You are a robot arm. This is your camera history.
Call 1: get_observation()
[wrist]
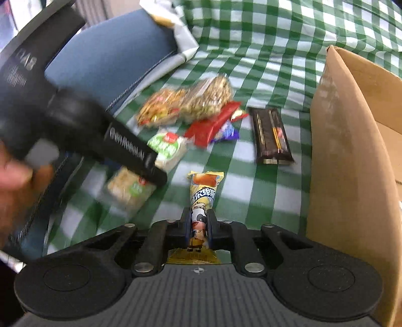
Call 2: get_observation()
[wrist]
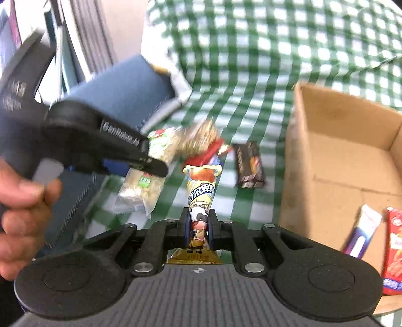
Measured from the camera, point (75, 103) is 10.1 cm away.
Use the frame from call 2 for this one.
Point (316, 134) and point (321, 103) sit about 7.5 cm from each other.
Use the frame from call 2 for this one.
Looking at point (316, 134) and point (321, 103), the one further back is point (316, 134).
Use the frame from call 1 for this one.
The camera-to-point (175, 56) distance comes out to 34.0 cm.
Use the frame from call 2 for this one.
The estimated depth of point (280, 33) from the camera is 39.9 cm.
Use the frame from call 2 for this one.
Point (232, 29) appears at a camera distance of 40.9 cm.
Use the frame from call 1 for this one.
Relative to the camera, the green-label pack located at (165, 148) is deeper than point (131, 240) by 13.9 cm.
